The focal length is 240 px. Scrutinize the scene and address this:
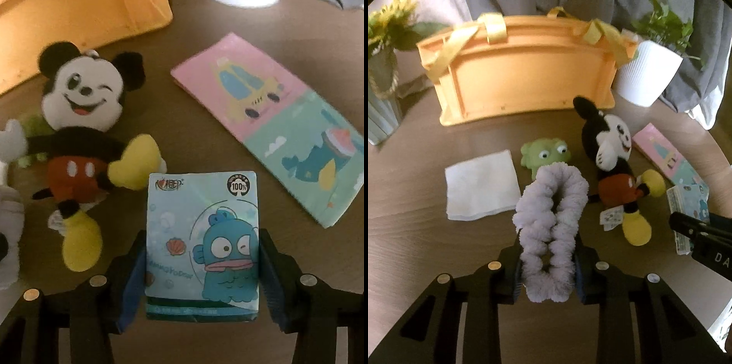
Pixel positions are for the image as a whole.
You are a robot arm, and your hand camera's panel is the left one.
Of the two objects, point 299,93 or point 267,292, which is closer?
point 267,292

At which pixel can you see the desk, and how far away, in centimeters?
(334, 45), 18.8 centimeters

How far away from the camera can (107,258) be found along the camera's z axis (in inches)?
5.92

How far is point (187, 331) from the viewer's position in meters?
0.129

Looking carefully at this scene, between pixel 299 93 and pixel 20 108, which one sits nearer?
pixel 299 93

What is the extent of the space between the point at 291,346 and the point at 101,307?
0.409ft

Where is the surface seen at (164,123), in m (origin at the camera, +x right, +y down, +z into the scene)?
(-0.014, -0.044, 0.177)

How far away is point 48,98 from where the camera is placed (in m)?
0.135

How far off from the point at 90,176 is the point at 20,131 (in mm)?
53

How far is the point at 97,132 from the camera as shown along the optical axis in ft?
0.480

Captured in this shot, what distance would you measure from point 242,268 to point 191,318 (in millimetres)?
32

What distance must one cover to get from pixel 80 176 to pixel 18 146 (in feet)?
0.145

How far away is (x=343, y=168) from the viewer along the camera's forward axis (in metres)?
0.141

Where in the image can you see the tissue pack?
(203,246)

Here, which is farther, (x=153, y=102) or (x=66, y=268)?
(x=153, y=102)

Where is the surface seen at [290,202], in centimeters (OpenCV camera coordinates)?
(7.1, 1.4, 14.5)

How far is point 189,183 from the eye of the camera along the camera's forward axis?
0.350 feet

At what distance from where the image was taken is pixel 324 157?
0.146 meters

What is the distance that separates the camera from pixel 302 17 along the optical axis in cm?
20.8
